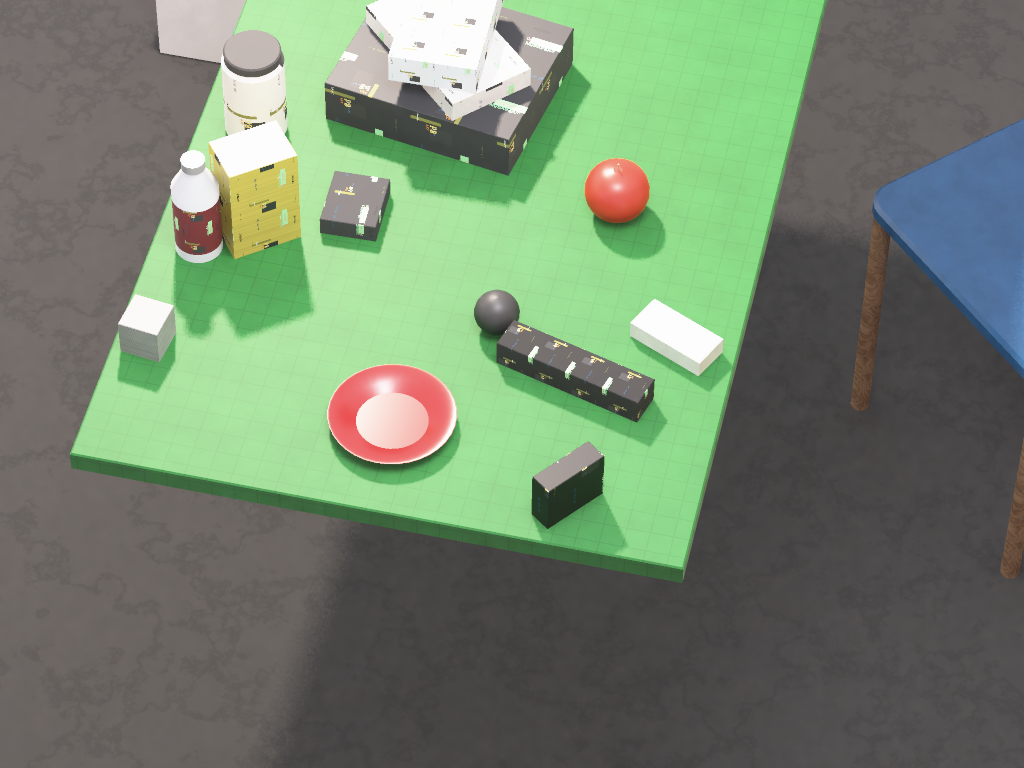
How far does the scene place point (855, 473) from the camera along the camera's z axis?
19.160ft

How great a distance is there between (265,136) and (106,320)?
1.30 meters

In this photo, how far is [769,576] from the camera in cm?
571.3

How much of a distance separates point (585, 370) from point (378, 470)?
0.28 metres

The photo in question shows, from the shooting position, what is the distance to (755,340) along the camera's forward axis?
600.8 centimetres

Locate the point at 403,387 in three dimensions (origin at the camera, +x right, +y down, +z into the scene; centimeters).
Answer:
(-13.2, 0.4, 470.5)

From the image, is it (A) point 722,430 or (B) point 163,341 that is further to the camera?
(A) point 722,430

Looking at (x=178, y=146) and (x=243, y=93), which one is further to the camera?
(x=178, y=146)

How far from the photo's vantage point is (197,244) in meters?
4.82

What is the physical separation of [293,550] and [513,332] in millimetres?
1106

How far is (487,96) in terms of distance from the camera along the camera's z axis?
193.63 inches

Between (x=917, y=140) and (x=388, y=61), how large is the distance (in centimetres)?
162.2

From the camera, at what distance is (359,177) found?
16.081 ft

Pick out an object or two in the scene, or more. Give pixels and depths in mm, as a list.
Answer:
- box (257, 188): 4767 mm

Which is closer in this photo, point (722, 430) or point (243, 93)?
point (243, 93)

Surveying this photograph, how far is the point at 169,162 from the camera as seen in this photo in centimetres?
623.7

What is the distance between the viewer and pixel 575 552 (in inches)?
179.71

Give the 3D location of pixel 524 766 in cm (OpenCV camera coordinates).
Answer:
(1.8, 54.4, 549.0)
